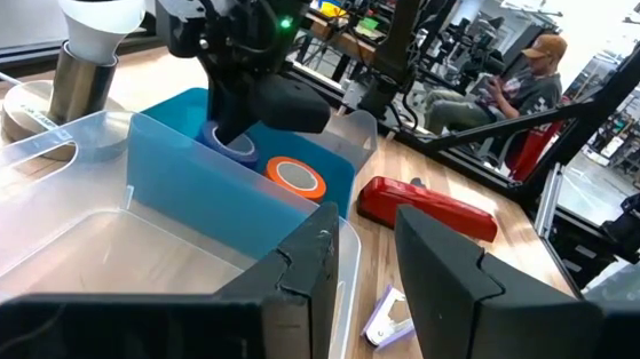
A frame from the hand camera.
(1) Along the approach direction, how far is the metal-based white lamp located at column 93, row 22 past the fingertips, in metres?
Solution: Estimated 0.197 m.
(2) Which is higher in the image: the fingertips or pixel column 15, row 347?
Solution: In the image, the fingertips appear higher than pixel column 15, row 347.
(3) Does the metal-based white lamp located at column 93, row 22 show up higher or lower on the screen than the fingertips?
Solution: In the image, the metal-based white lamp located at column 93, row 22 appears higher than the fingertips.
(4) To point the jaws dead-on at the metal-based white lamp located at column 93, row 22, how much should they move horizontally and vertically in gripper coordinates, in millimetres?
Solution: You'd move 192 mm to the left and 60 mm up.
